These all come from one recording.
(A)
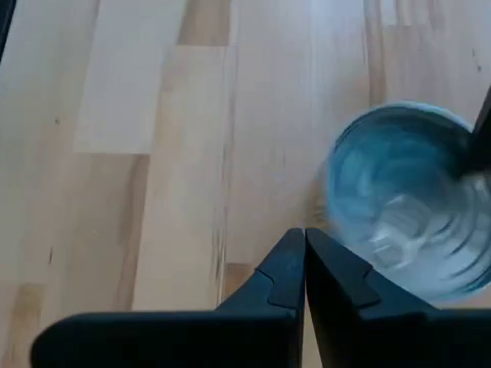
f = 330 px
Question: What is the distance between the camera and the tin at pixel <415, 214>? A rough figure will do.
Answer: Approx. 6 inches.

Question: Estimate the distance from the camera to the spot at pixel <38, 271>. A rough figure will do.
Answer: Approx. 7 inches.

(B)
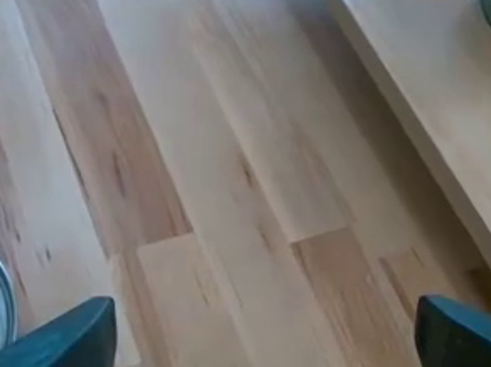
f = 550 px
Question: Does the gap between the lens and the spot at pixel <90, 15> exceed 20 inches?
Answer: No.

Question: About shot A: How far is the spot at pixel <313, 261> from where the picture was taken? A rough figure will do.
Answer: Approx. 3 inches.

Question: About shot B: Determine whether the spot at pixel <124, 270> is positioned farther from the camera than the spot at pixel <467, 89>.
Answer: No.

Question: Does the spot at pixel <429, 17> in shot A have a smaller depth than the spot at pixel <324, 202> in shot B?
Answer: Yes.

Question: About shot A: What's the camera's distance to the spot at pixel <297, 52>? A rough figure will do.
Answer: Approx. 8 inches.

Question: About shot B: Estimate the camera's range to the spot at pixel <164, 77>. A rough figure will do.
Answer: Approx. 12 inches.

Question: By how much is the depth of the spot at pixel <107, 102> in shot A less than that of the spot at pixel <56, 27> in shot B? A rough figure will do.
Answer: 4 inches.

